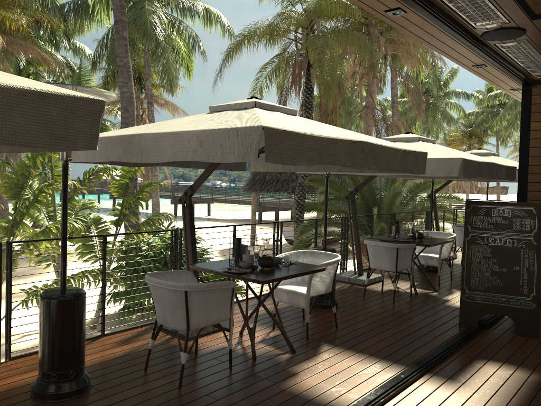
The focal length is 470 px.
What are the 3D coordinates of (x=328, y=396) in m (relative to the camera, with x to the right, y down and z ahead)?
(0.42, 1.47, 3.41)

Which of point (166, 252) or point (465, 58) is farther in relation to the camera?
point (166, 252)

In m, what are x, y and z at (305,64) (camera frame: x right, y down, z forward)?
(0.97, -3.64, 13.19)

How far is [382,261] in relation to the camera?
621 cm

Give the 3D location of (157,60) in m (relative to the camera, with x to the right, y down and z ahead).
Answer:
(-5.22, -6.20, 21.68)

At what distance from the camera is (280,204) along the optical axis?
3783 cm

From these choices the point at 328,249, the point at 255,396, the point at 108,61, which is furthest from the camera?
the point at 108,61

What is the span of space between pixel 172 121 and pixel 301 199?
33.3 ft

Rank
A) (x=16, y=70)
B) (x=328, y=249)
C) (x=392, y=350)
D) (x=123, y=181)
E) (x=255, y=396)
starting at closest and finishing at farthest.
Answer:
(x=255, y=396), (x=392, y=350), (x=328, y=249), (x=123, y=181), (x=16, y=70)

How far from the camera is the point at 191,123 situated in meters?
3.60

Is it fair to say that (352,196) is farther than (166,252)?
No

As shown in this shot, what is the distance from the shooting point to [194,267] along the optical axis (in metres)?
4.31

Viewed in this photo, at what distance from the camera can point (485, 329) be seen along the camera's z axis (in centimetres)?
511

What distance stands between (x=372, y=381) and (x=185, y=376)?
1.47 metres

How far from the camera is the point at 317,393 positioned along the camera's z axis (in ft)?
11.3

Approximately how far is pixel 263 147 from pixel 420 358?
237 cm

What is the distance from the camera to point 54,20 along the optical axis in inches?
639

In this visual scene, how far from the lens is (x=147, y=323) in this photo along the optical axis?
16.0 feet

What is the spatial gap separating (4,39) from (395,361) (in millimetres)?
18222

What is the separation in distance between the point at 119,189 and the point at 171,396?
281 inches

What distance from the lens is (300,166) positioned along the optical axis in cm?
551

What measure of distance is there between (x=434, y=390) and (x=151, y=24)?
19.9 meters

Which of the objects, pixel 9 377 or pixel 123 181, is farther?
pixel 123 181
